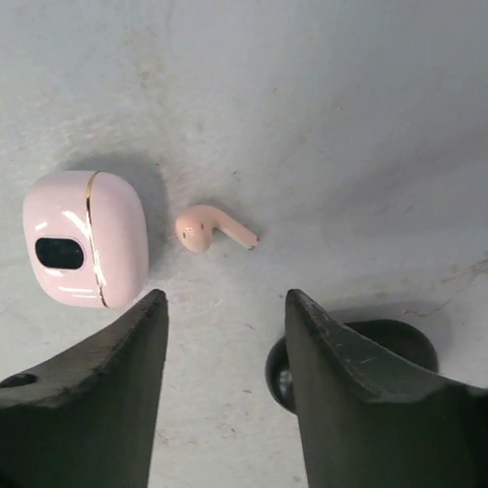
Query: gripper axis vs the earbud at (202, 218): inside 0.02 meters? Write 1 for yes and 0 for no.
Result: 1
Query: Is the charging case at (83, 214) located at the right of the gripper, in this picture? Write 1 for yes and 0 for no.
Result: 0
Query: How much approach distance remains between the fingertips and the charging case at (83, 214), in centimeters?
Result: 2.2 centimeters
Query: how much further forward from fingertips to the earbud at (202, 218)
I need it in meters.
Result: 0.032 meters
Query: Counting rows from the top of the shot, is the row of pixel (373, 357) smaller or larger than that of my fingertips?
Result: larger
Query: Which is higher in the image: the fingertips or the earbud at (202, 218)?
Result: the earbud at (202, 218)
